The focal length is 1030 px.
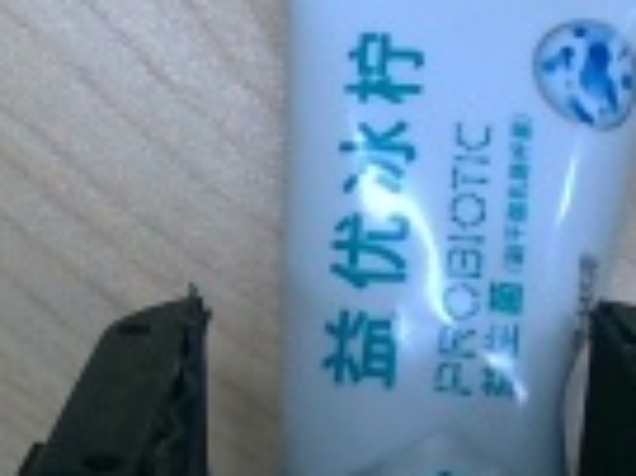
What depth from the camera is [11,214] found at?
12.5cm

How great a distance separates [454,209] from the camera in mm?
109

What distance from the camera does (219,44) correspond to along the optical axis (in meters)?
0.127

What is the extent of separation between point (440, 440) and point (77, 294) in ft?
0.163

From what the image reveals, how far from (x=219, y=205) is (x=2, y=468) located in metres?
0.041

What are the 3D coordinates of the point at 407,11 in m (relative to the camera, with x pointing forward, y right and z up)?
(0.114, 0.010, 0.024)

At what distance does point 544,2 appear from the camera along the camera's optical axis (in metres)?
0.115

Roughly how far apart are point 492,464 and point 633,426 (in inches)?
0.51

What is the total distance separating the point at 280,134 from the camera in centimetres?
12.6

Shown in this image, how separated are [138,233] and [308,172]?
0.025 m

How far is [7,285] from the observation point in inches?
4.87

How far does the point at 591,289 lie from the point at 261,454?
4.7 centimetres

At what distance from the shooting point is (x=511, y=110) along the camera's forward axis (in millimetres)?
112

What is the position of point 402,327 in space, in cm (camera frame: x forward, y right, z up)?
(10.7, 0.9, -1.0)

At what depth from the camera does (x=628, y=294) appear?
0.403 ft

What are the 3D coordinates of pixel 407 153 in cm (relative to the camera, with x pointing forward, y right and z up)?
(11.0, 1.0, 0.9)

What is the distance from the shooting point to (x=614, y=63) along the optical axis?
11.5 centimetres
